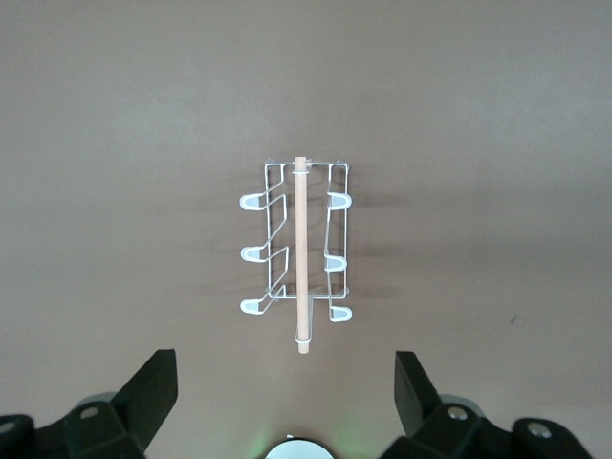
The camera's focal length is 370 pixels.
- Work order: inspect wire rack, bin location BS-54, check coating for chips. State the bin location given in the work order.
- BS-54
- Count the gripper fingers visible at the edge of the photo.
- Two
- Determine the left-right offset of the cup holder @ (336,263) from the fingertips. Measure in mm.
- right by 44mm
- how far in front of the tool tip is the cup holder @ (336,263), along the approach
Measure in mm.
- approx. 305mm
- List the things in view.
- A white wire rack with a wooden rod, two black gripper fingers, and part of a pale rounded object at the bottom edge.
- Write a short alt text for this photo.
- A white wire rack with a wooden rod lies on a plain grey surface in front of a black gripper.
